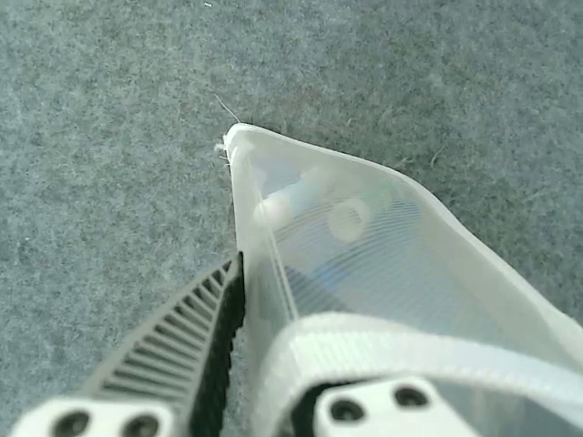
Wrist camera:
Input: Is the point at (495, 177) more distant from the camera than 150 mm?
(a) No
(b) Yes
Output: b
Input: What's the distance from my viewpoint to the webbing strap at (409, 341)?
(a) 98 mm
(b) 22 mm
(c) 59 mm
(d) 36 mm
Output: a
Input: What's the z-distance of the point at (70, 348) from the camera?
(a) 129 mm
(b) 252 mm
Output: b
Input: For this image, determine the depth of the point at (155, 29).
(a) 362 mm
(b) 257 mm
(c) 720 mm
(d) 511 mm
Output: b
